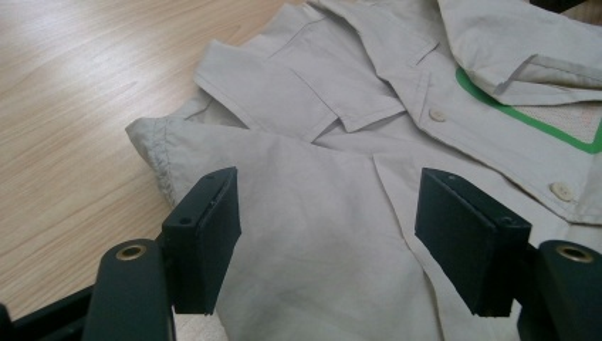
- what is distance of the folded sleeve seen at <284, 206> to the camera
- 137 millimetres.
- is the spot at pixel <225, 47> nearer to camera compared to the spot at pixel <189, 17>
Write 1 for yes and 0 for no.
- 1
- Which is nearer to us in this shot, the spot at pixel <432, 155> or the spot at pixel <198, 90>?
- The spot at pixel <432, 155>.
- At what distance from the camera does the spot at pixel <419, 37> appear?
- 243 millimetres.
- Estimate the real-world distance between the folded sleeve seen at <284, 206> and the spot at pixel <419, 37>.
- 190 millimetres.
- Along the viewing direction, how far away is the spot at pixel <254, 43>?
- 233 millimetres.
